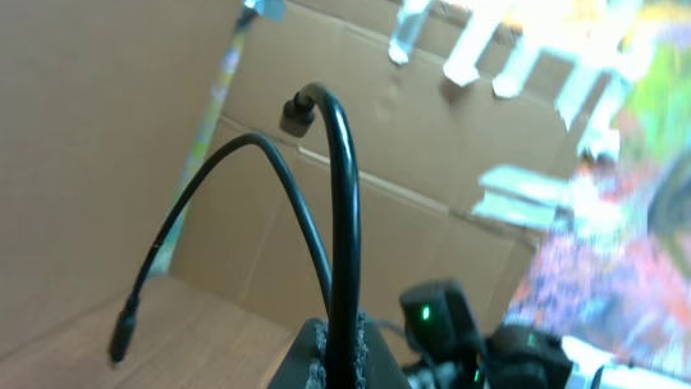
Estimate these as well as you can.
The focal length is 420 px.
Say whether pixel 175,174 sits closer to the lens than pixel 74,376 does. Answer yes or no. No
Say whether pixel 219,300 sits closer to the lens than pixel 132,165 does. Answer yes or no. No
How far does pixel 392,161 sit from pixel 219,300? About 0.558 m
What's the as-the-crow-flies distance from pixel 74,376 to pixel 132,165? About 0.368 m
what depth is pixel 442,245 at About 0.964 m
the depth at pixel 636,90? About 0.860 m
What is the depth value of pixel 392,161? About 0.955 m
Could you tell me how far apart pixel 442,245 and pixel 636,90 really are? About 0.523 m
